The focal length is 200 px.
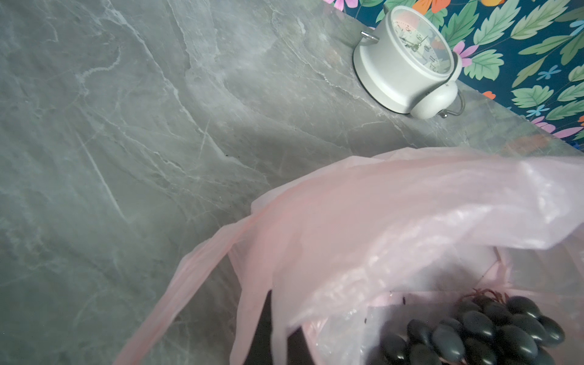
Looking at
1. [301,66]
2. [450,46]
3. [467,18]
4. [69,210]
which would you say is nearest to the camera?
[69,210]

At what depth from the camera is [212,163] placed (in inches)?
6.34

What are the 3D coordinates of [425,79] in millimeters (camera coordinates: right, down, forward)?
(162, -109, 229)

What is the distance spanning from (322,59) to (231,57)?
11.4 cm

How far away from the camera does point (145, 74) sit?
0.166 m

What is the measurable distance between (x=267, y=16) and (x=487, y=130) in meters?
0.396

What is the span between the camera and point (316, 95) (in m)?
0.227

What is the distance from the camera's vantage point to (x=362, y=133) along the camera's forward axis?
0.234 metres

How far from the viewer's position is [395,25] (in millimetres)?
254

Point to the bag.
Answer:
[379,214]

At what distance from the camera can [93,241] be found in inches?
4.77

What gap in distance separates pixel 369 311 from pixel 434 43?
12.37 inches

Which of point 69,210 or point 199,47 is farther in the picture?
point 199,47

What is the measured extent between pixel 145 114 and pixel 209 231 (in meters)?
0.096

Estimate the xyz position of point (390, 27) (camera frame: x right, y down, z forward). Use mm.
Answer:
(121, -162, 227)

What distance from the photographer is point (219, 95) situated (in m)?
0.183

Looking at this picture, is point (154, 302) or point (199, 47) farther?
point (199, 47)

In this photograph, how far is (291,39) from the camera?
0.244 m
